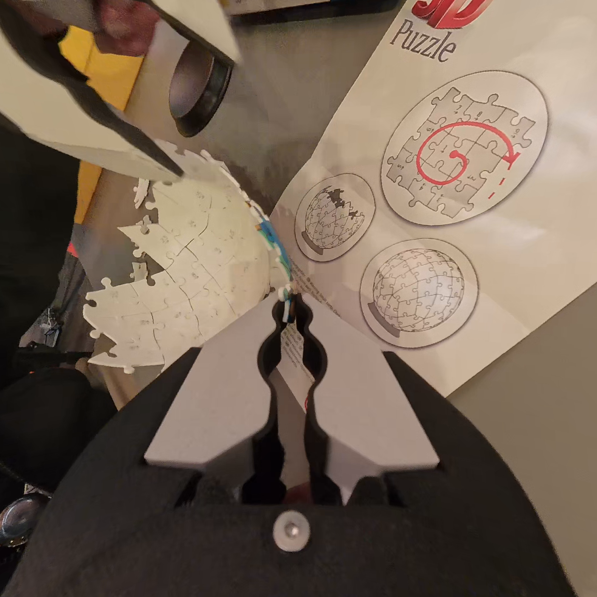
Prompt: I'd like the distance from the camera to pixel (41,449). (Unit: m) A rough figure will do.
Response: 0.23 m.

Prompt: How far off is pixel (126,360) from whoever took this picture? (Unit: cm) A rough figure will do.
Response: 18 cm.

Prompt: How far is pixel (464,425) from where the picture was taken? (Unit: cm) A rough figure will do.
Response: 7 cm.

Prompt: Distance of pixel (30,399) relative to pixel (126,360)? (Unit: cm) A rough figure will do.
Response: 18 cm.

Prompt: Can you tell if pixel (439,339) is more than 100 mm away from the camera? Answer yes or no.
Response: Yes.

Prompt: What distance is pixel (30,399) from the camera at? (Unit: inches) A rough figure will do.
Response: 11 in.

